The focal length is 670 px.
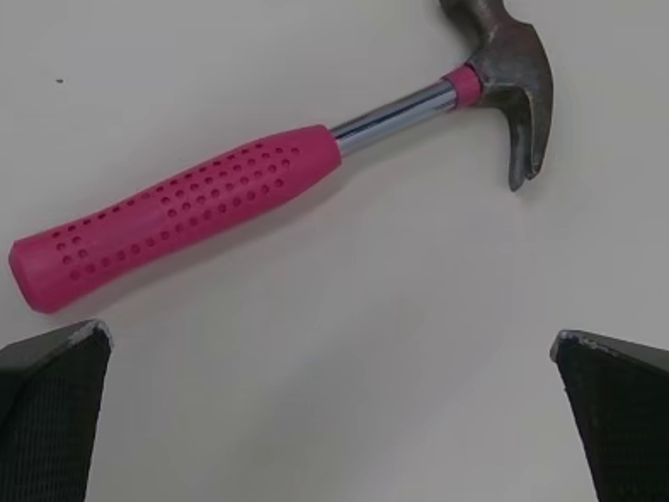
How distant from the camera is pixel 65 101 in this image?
205 mm

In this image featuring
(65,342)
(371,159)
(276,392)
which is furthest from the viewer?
(371,159)

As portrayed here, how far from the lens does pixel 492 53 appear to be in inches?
8.72

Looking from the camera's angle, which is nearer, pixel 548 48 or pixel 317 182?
pixel 317 182

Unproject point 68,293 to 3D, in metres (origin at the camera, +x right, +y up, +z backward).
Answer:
(-0.076, -0.012, -0.183)

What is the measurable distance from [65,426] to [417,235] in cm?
14.9

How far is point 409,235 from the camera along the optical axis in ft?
0.697

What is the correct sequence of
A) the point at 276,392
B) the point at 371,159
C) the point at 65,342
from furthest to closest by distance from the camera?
the point at 371,159, the point at 276,392, the point at 65,342

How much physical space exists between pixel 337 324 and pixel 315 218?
0.034 metres

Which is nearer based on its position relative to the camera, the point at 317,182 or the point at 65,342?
the point at 65,342

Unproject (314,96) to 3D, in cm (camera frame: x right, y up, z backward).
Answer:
(-0.7, 5.0, -22.0)

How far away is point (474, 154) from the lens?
8.79 inches

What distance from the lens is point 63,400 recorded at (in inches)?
3.05

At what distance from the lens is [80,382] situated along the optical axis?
8.5cm

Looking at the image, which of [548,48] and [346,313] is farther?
[548,48]

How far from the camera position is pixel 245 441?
0.605ft

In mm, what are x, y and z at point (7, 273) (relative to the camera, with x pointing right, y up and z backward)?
(-97, -7, -189)

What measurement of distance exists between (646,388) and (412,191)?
5.58 inches

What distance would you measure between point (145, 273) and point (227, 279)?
2.4cm

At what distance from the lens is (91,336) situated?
89mm

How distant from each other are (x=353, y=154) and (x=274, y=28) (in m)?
0.052

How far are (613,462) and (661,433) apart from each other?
0.039 ft

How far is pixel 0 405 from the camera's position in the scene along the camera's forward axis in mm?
63
